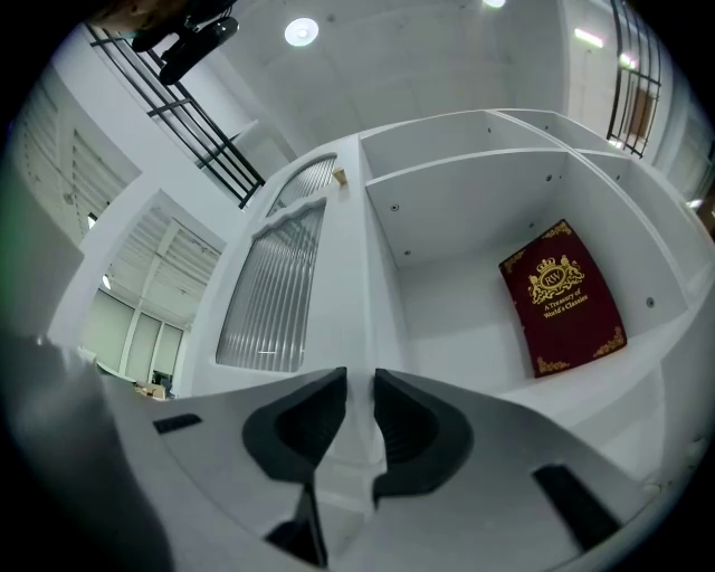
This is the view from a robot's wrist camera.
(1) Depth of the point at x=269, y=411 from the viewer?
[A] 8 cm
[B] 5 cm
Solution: B
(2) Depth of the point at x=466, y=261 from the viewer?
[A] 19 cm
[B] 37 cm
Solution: B
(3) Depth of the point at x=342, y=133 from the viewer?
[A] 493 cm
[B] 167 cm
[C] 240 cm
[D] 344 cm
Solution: D
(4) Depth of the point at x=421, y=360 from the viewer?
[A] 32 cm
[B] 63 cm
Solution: A
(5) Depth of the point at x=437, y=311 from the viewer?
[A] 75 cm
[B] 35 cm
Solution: B
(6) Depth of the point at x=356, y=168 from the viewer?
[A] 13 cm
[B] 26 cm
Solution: B
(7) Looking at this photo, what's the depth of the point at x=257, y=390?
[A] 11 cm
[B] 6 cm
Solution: B
